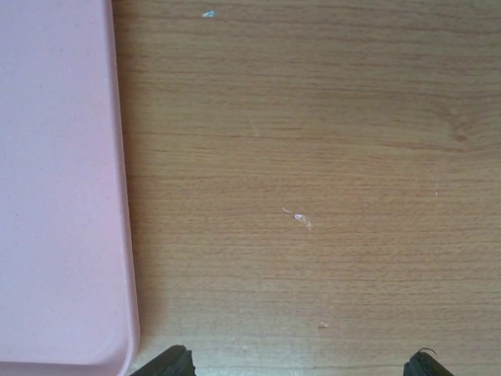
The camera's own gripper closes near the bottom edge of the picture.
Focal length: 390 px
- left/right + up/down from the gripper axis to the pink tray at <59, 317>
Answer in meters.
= 0.108 left and 0.035 down
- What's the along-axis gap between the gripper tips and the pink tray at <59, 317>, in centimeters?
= 6.4
